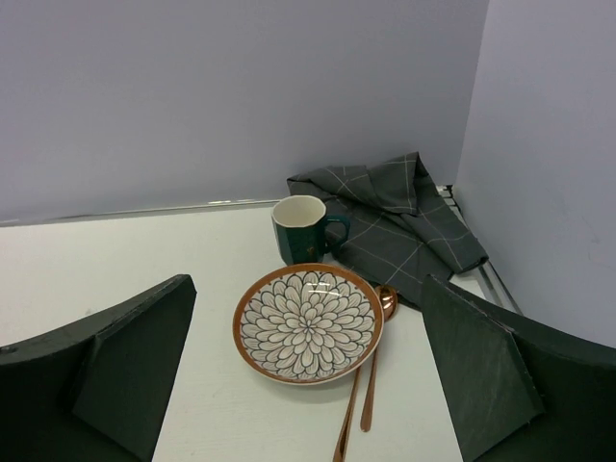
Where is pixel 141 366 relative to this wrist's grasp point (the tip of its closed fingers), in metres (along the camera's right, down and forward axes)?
(-0.045, 0.017, -0.045)

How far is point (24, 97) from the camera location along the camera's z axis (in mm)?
681

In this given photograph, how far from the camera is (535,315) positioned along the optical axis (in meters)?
0.535

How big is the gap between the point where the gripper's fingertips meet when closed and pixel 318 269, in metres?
0.442

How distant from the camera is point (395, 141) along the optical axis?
744mm

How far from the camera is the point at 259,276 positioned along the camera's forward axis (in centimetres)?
63.0

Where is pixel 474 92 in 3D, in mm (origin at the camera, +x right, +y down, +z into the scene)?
(306, -246, 676)

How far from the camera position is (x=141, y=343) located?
0.343ft

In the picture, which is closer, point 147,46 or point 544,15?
point 544,15

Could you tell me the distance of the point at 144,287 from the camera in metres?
0.631

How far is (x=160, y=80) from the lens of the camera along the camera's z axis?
66.5cm

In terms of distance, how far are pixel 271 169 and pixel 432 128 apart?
1.071ft

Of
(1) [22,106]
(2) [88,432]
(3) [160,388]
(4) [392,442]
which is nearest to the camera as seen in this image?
(2) [88,432]

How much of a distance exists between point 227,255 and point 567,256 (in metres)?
0.508

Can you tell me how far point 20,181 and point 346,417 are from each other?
0.805 m

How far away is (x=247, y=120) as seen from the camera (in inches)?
28.15

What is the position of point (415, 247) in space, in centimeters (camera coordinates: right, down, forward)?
(18.9, 3.1, 64.6)

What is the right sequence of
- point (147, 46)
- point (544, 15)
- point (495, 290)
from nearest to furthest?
point (544, 15) → point (495, 290) → point (147, 46)

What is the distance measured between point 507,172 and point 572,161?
146 mm

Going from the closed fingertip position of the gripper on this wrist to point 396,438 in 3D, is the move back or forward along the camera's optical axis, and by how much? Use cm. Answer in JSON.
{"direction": "forward", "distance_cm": 26.7}

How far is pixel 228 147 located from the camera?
750mm

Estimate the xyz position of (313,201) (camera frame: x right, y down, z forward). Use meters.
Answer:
(0.014, -0.044, 0.600)

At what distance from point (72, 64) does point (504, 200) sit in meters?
0.758

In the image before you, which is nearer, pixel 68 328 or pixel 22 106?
pixel 68 328

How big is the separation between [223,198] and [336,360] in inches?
18.30

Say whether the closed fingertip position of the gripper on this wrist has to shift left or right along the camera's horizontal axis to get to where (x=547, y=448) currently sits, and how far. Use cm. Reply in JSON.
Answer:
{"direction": "right", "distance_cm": 4.6}

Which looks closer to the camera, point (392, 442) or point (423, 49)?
point (392, 442)
